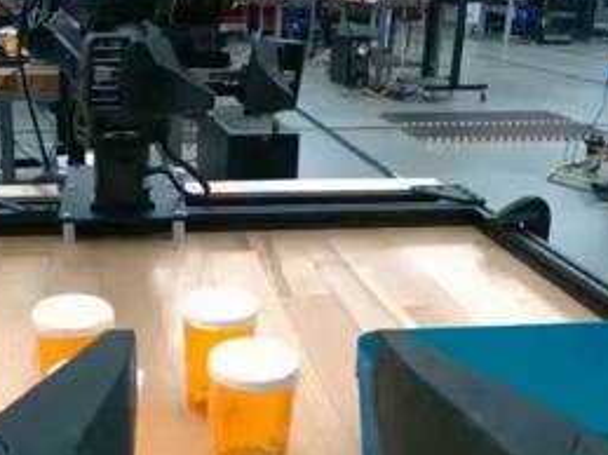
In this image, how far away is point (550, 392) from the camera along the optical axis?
452 millimetres

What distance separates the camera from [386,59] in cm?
491.8

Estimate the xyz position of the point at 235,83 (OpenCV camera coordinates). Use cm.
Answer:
(-5.5, -11.2, 59.7)

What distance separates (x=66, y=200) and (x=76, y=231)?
4.6 centimetres

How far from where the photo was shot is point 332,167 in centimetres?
345.2

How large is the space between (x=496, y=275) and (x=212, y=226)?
274 mm

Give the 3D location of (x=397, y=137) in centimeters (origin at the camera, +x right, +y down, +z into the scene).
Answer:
(46.7, -46.8, 411.5)

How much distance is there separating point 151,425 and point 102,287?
0.697 feet

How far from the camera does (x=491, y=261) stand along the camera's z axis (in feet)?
2.41

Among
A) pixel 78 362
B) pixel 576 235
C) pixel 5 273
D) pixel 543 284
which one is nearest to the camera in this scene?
pixel 78 362

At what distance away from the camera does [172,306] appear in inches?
23.43

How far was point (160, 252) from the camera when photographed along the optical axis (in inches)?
27.93

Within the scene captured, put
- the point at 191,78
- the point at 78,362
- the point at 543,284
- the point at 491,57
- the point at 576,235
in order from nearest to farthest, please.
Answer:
the point at 78,362
the point at 191,78
the point at 543,284
the point at 576,235
the point at 491,57

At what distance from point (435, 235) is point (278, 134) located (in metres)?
1.82

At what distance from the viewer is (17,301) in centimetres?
58.2

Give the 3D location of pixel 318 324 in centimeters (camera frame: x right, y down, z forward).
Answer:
(0.8, 7.3, 58.2)

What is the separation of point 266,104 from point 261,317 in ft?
0.53

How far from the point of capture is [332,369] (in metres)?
0.52

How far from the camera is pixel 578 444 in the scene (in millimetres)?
77

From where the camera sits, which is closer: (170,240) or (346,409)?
(346,409)

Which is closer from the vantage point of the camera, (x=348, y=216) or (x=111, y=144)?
(x=111, y=144)

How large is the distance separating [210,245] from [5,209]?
0.20 meters

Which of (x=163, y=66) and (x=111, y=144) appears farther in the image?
(x=111, y=144)
